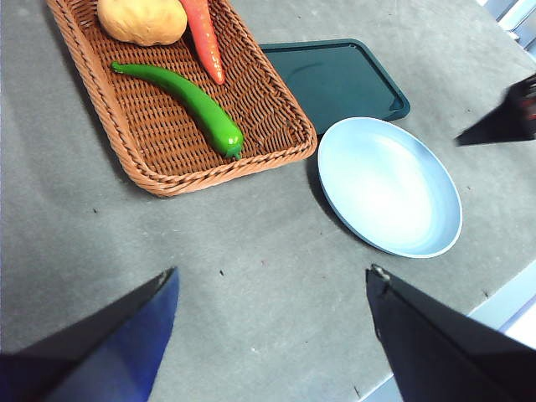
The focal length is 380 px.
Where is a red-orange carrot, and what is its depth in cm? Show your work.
Position in the image: (203, 38)
Endpoints: (194, 44), (216, 37)
Size in the image = √((216 − 194)² + (44 − 37)²) = 23 px
Physical size ≈ 2.6 cm
Depth = focal length × physical size / size in the image = 380 × 2.6 / 23 = 43.0 cm
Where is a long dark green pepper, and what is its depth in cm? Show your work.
Position in the image: (188, 100)
Endpoints: (136, 63), (242, 146)
Size in the image = √((242 − 136)² + (146 − 63)²) = 135 px
Physical size ≈ 14.0 cm
Depth = focal length × physical size / size in the image = 380 × 14.0 / 135 = 39.4 cm
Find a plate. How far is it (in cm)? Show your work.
Position in the image: (389, 188)
Endpoints: (328, 128), (449, 249)
Size in the image = √((449 − 328)² + (249 − 128)²) = 171 px
Physical size ≈ 19.6 cm
Depth = focal length × physical size / size in the image = 380 × 19.6 / 171 = 43.6 cm
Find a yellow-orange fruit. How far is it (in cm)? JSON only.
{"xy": [141, 20], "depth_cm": 39.2}
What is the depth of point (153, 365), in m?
0.108
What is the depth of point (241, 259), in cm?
35.8
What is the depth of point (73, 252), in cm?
30.7
